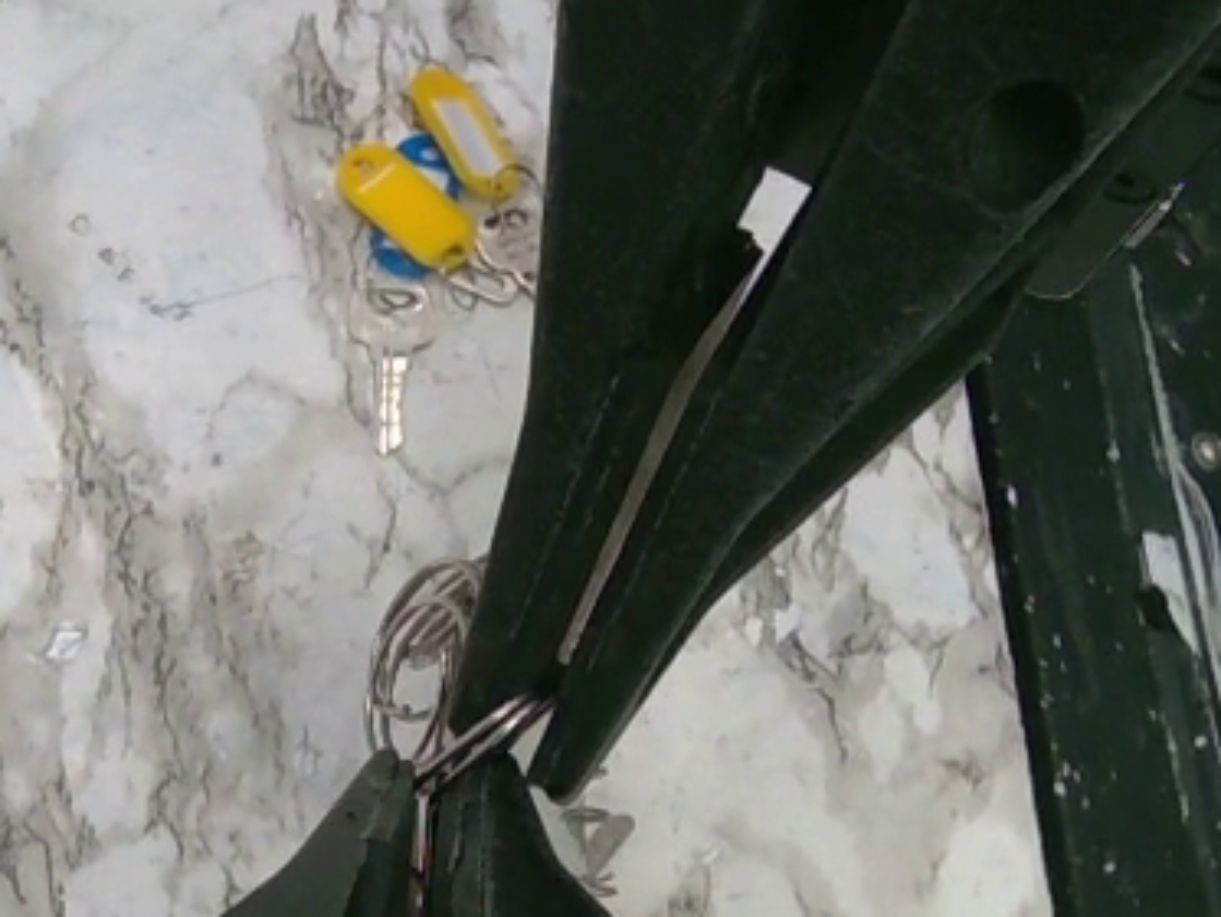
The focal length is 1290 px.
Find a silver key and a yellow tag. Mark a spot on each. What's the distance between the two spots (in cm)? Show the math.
Silver key: pixel (394, 319), depth ≈ 37.3 cm
Yellow tag: pixel (450, 112), depth ≈ 38.8 cm
Gap in the image plane ≈ 6.8 cm
Depth gap = 38.8 - 37.3 = 1.5 cm
Straight-line distance = √(gap in the image plane² + depth gap²) = √(6.8² + 1.5²) = 7.0 cm
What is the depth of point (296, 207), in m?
0.376
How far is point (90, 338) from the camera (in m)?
0.353
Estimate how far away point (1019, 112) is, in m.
0.088
